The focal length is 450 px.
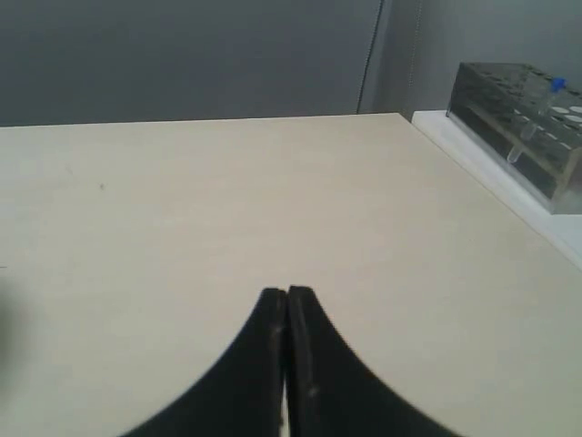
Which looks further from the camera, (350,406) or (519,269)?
(519,269)

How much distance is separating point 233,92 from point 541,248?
66.2 centimetres

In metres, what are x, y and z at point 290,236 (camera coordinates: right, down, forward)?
(0.001, 0.036, 0.443)

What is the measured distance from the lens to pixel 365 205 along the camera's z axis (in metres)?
0.497

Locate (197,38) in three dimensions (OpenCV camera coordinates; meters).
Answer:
(-0.174, -0.305, 0.855)

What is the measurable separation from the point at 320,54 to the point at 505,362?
29.32 inches

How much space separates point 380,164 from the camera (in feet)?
1.908

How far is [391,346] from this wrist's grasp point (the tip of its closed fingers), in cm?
24.3

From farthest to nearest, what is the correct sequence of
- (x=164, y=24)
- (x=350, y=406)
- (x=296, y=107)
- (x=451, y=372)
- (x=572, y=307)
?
(x=296, y=107) → (x=164, y=24) → (x=572, y=307) → (x=451, y=372) → (x=350, y=406)

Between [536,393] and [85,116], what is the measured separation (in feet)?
2.819

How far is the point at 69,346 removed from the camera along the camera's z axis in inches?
12.67

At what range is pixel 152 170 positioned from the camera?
53.3 cm

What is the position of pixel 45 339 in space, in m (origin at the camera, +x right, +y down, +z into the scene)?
(-0.176, 0.100, 0.326)

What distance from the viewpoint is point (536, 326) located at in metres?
0.363

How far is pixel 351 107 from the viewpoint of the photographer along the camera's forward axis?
1.028 metres

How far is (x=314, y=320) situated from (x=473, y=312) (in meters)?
0.319

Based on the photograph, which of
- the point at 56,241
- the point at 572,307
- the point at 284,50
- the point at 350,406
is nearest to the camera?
the point at 350,406

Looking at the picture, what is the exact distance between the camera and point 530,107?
1.714ft

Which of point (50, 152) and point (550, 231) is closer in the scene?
point (550, 231)

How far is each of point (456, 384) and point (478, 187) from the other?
294 mm

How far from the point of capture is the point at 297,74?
3.107 feet

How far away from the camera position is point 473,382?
31.6 cm

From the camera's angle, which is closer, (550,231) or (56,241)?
(56,241)

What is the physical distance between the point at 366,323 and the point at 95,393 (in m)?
0.197

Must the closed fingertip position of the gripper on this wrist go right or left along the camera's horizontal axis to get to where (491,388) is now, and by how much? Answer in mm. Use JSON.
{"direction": "right", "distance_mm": 140}

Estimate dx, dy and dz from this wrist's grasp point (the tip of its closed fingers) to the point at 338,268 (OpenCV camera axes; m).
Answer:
(0.045, 0.031, 0.287)

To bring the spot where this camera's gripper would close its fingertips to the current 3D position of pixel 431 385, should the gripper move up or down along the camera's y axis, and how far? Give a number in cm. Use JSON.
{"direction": "down", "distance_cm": 9.6}
